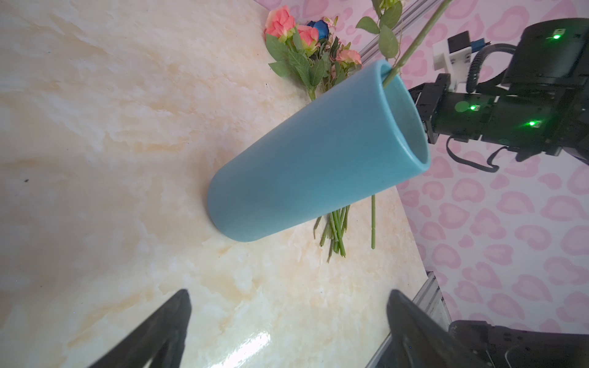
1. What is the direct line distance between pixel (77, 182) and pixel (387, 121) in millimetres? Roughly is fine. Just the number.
251
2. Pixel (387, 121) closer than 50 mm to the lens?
Nope
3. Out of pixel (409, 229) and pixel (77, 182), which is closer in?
pixel (77, 182)
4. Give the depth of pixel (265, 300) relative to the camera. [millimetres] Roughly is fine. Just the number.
263
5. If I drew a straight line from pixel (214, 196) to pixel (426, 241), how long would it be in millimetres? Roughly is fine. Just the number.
709
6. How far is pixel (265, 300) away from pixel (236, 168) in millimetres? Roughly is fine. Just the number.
166
